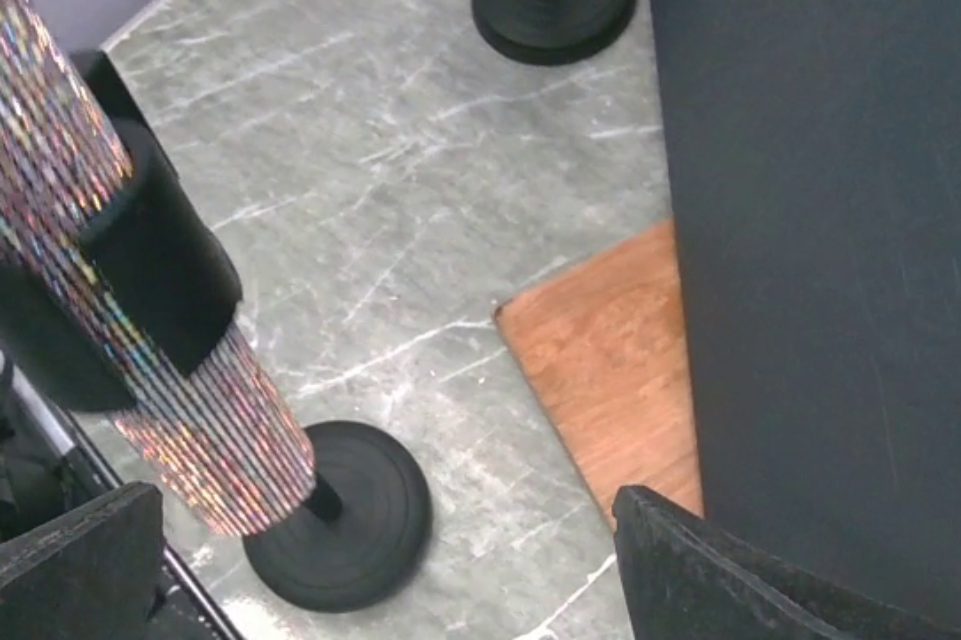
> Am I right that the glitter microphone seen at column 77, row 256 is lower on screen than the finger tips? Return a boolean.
False.
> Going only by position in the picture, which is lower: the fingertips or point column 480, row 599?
Point column 480, row 599 is lower in the picture.
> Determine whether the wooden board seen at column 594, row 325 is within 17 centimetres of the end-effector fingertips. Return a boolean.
False
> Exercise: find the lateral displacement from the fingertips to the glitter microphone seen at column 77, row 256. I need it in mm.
From here, 55 millimetres to the left.
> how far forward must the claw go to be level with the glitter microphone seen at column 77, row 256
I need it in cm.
Approximately 2.7 centimetres.
